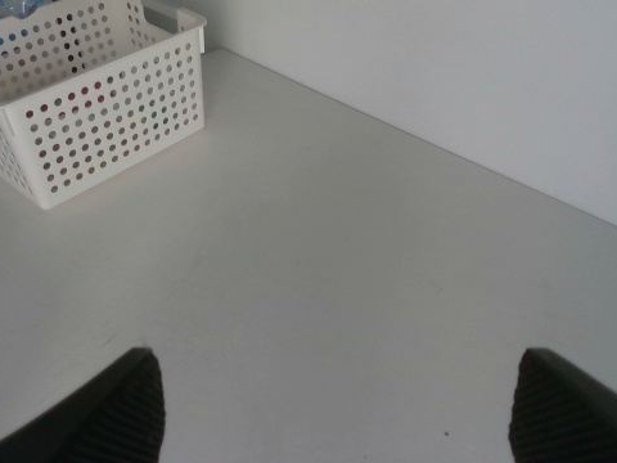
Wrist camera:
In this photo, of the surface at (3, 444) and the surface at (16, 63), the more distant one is the surface at (16, 63).
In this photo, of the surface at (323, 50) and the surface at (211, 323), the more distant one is the surface at (323, 50).
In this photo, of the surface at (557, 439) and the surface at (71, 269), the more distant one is the surface at (71, 269).
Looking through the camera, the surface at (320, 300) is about 0.57 metres away.
